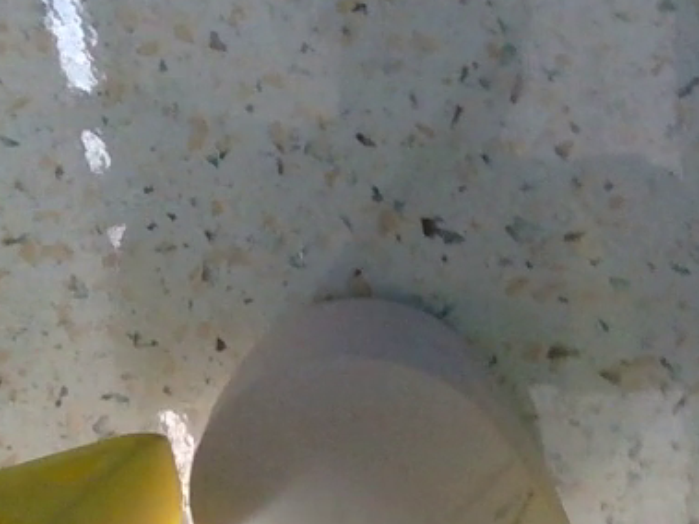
I need to know which is nearer the camera, the surface at 124,320 or the small whitish rounded earbud at pixel 382,512.
The small whitish rounded earbud at pixel 382,512.
I need to know which is nearer the camera, the surface at 331,412 or the surface at 176,410.
The surface at 331,412.
I need to know which is nearer the camera, the surface at 318,458 or the surface at 137,275.
The surface at 318,458.
How far from the camera would you say the surface at 698,349 is in cm?
10.3 cm.
How far does the camera sit from the surface at 26,401 in cm?
11.5 cm.
What is the distance between the small whitish rounded earbud at pixel 382,512 and the surface at 331,412, measured point to point in cm?
1.3 cm.
Judging from the image, how far is the surface at 124,320 from the surface at 698,349 in cm?
8.4 cm.
